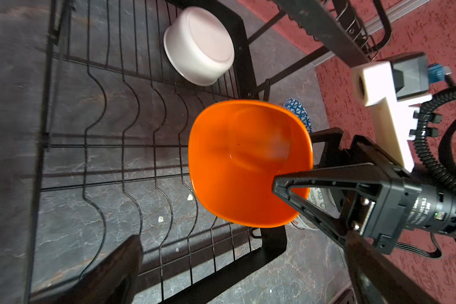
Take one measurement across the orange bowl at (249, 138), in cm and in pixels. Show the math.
Real size ≈ 11.3 cm
Edge pixels: (188, 163), (312, 163)
Size in the image = 312 − 188 = 124 px
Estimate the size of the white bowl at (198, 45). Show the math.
Real size ≈ 10.7 cm
Edge pixels: (176, 69), (222, 23)
Size in the image = √((222 − 176)² + (69 − 23)²) = 65 px
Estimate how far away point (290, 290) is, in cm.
38.7
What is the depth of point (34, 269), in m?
0.178
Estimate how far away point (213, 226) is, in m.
0.310
